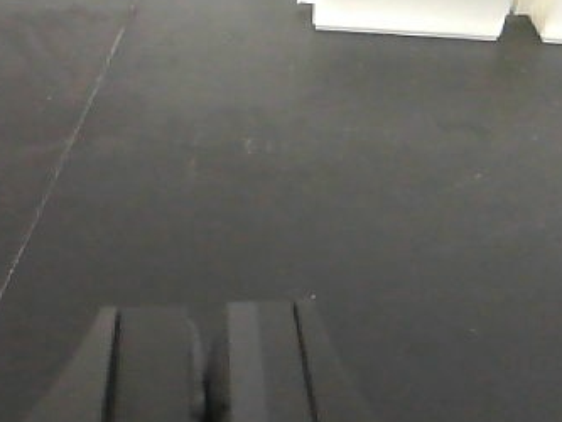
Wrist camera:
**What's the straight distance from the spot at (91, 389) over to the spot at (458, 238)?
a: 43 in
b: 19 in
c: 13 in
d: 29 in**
c

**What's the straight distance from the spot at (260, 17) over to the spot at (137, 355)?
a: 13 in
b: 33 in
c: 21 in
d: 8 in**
c

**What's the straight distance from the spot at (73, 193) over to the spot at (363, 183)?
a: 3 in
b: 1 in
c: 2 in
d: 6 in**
d

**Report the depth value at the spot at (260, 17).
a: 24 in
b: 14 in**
a

